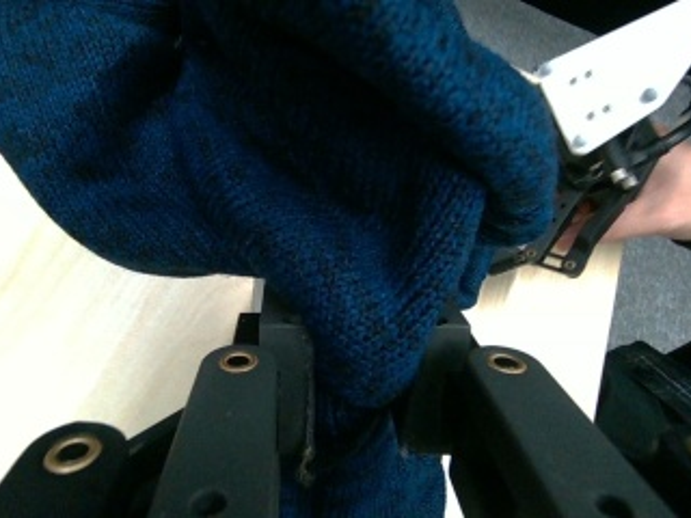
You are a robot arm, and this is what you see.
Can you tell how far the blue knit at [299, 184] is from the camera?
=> About 8.1 cm.
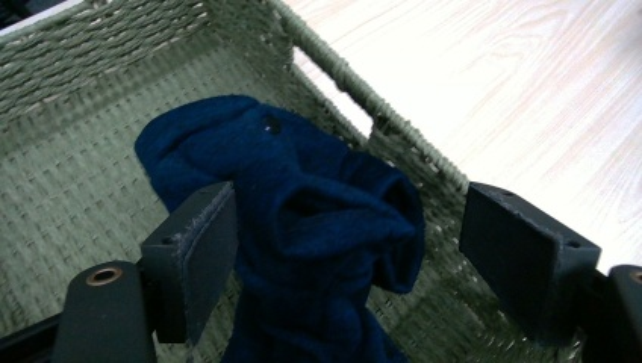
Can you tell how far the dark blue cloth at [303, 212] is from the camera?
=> About 16.1 cm.
